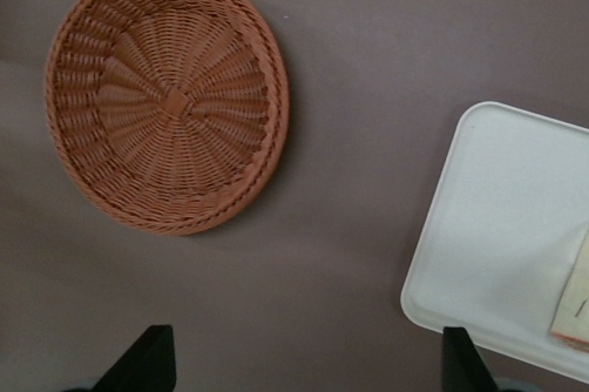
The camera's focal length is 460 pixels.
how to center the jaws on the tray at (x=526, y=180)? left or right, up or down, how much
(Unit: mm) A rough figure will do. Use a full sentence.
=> To point right at the tray at (x=526, y=180), I need to shift 210 millimeters right and 3 millimeters up.
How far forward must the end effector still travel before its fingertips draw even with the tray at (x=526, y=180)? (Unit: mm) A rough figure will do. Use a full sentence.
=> Moving straight along its axis, the tool tip reaches the level of the tray at (x=526, y=180) after 333 millimeters.
